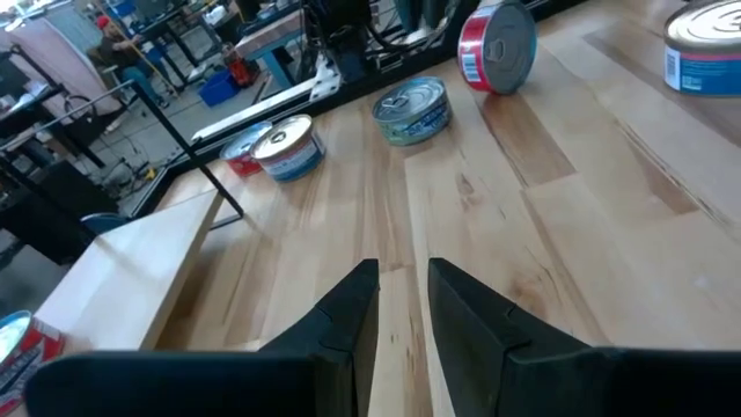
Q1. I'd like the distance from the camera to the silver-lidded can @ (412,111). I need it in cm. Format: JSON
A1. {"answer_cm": 38.9}

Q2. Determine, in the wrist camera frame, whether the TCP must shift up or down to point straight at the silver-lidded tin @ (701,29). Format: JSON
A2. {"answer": "up"}

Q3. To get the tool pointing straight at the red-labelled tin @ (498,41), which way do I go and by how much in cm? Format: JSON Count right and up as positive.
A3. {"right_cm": 11.1, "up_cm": 8.8}

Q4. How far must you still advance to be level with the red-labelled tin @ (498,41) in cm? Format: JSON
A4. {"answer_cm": 30.1}

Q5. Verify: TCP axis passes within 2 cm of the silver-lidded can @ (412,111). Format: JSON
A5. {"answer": false}

